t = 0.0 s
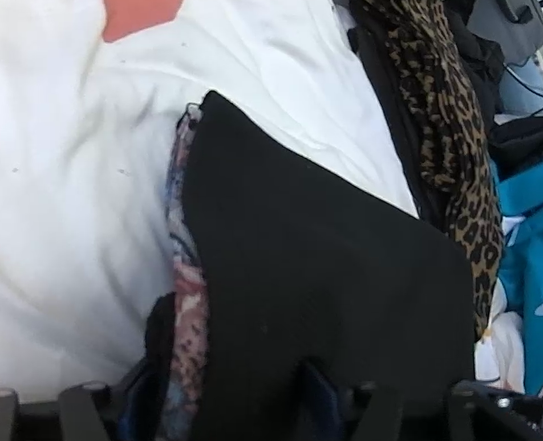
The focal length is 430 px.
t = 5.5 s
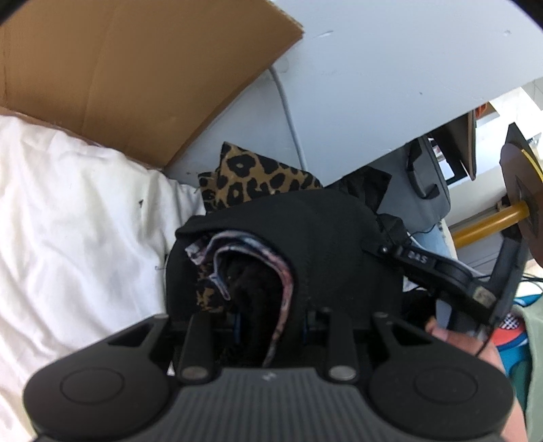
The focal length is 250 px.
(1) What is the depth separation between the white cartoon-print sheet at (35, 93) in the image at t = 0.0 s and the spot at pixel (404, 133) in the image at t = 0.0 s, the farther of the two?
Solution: around 21.7cm
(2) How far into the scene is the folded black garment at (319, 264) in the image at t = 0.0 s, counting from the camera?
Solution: around 16.3cm
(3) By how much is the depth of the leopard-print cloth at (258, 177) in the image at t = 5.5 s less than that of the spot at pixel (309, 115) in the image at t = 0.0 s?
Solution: 4.8cm
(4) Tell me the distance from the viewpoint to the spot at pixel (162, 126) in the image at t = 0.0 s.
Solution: around 18.5cm
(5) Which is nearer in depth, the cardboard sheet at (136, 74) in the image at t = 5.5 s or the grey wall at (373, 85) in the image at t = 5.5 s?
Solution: the cardboard sheet
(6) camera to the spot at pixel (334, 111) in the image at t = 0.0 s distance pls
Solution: around 30.9cm
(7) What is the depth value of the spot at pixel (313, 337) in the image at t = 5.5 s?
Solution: around 8.9cm
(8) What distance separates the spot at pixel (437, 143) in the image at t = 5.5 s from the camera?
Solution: around 53.3cm
